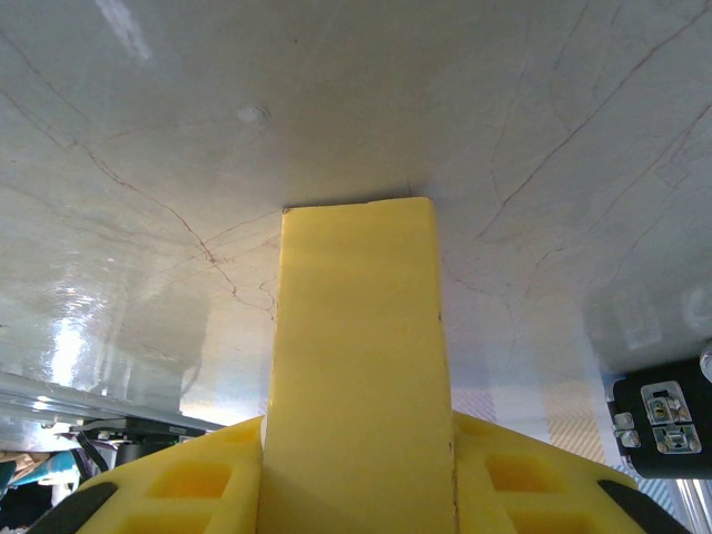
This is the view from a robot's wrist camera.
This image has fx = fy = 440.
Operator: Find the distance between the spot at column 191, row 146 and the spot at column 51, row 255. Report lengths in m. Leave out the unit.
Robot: 0.060
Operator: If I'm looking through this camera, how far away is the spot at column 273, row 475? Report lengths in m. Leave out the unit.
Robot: 0.069
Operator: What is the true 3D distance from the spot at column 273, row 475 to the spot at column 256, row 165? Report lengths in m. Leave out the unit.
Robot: 0.052
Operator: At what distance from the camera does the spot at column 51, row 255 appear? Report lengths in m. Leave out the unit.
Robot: 0.106
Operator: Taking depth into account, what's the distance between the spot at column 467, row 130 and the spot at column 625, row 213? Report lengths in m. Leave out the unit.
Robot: 0.053
